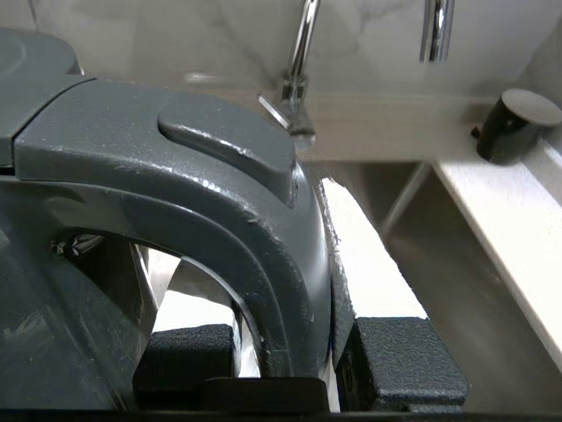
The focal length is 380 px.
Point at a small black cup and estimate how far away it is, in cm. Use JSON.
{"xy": [525, 113], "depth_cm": 56.8}
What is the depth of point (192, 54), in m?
0.55
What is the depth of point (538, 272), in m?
0.50
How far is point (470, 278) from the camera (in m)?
0.56
